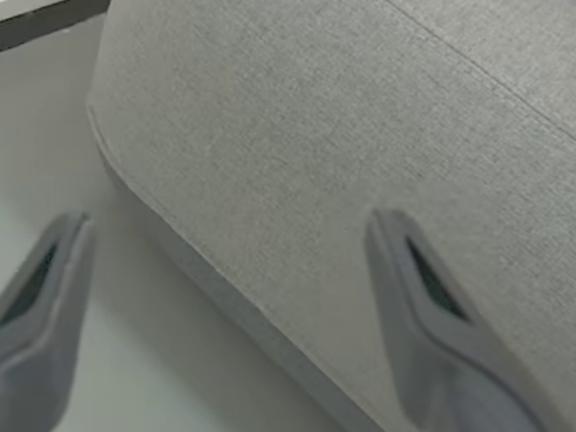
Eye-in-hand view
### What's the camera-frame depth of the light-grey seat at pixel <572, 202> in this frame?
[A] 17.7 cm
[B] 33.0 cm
[B]

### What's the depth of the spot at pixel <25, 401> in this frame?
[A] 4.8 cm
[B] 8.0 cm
[B]

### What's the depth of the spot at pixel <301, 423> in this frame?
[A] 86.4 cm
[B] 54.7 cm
[B]

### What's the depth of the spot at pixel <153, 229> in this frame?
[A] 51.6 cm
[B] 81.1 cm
[A]

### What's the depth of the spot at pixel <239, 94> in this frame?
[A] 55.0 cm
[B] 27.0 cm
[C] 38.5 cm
[C]

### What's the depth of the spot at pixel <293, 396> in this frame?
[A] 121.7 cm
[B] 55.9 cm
[B]

